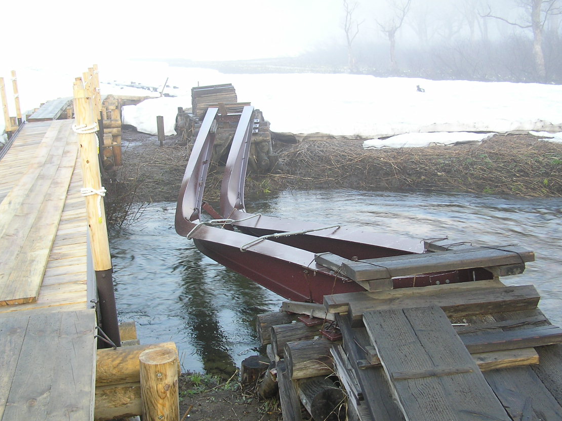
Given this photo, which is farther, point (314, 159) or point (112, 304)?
point (314, 159)

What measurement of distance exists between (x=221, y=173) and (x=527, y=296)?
25.9 ft

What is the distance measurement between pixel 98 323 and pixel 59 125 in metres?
6.92

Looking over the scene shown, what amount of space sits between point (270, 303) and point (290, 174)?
553 cm

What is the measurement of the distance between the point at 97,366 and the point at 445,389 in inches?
57.6

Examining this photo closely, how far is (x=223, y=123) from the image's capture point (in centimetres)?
1028

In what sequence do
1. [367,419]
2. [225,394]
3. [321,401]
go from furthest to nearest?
[225,394] > [321,401] > [367,419]

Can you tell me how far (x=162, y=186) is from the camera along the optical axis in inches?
388

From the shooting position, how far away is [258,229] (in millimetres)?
5169

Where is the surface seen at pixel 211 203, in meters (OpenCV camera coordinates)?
(-1.17, -0.12, 9.19)

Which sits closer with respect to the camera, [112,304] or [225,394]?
[112,304]

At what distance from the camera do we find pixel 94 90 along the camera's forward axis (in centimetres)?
989

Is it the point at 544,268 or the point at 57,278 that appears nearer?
the point at 57,278

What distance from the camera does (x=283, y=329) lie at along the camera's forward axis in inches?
131

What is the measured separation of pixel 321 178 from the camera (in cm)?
1047

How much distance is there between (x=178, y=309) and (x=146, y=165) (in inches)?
229

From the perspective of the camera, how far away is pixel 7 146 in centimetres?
747

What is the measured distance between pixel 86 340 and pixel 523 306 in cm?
207

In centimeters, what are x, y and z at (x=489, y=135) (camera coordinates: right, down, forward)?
(457, -164, 1185)

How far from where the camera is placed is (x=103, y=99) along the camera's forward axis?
49.5 feet

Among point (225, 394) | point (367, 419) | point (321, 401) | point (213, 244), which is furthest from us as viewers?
point (213, 244)

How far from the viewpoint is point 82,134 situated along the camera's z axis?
3011 mm

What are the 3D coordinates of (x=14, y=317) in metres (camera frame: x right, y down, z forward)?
(-1.13, 0.45, 2.33)
